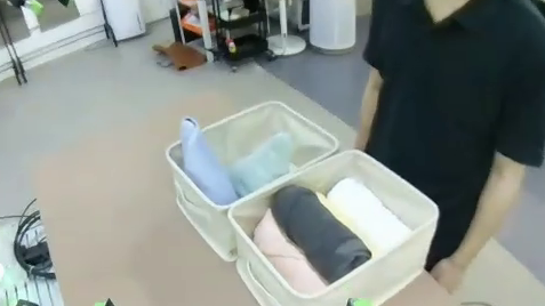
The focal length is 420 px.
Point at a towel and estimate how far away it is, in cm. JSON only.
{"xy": [335, 251], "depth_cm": 57.8}
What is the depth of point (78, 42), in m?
4.027
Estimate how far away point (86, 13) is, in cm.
388.5
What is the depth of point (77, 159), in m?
1.064
